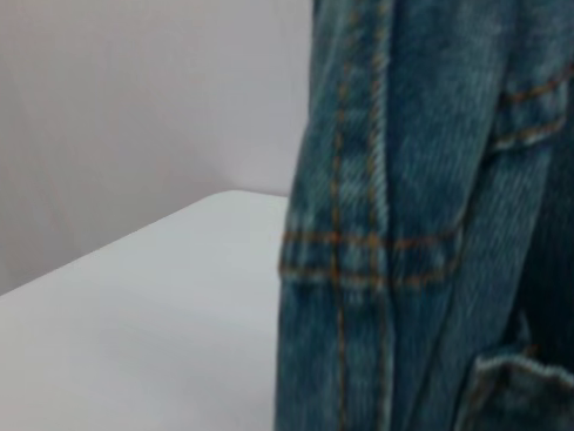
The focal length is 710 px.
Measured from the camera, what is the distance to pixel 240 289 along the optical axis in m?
0.507

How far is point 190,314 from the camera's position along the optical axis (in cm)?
48.9

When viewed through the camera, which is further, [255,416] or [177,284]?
[177,284]

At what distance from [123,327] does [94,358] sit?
38 millimetres

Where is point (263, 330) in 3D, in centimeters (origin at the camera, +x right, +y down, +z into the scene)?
(-1.5, 7.1, 43.9)

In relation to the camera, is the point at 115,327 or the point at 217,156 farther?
the point at 217,156

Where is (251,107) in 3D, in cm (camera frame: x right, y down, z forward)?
(-3.3, -10.2, 67.1)

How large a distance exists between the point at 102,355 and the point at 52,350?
4.6 centimetres

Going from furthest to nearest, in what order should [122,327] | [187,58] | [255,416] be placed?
[187,58]
[122,327]
[255,416]

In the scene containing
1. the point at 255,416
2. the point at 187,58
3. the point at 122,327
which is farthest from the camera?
the point at 187,58

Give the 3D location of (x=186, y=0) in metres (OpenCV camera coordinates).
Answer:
(-0.096, -0.204, 0.674)

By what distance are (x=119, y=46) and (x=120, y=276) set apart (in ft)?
1.009

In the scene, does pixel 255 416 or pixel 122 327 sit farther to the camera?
pixel 122 327

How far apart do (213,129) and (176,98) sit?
2.26 inches

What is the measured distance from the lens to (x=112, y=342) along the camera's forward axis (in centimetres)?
47.7

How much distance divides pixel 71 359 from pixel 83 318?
62 mm

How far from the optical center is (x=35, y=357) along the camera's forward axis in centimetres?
48.2

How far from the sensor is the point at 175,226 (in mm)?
675

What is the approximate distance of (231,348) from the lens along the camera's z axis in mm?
431

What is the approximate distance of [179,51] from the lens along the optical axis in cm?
71.3

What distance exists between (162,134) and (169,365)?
0.413 meters

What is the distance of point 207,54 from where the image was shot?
2.249 feet

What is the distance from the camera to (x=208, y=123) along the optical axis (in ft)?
2.390
